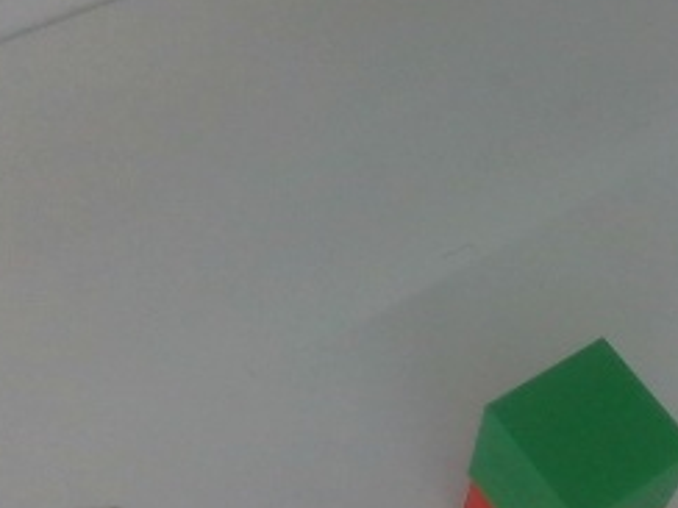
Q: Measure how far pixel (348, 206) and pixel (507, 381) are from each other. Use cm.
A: 12.7
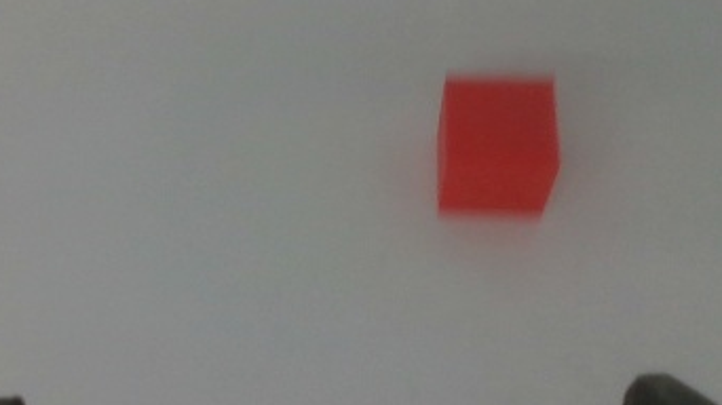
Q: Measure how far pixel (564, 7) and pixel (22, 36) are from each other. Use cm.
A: 32.3
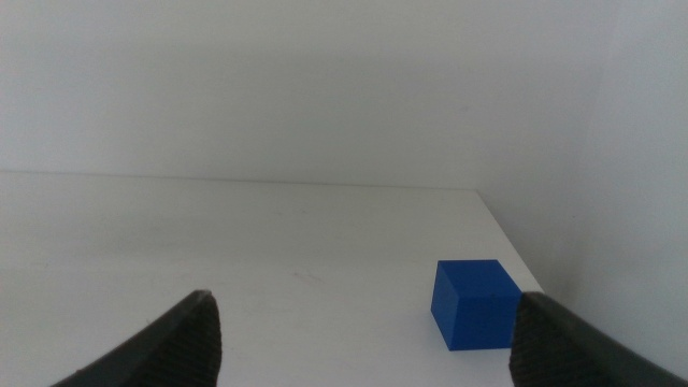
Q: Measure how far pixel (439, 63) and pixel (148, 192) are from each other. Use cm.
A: 39.7
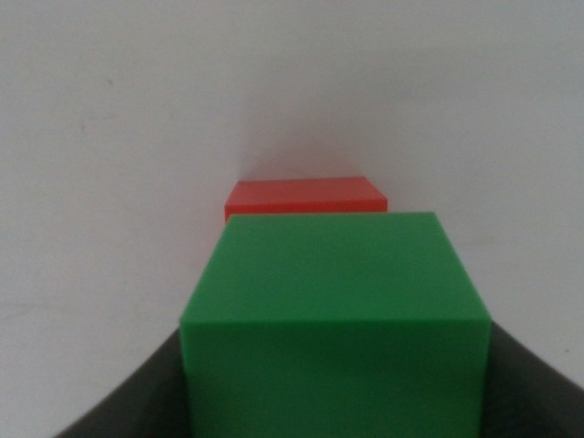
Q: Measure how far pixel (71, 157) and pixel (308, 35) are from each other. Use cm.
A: 9.5
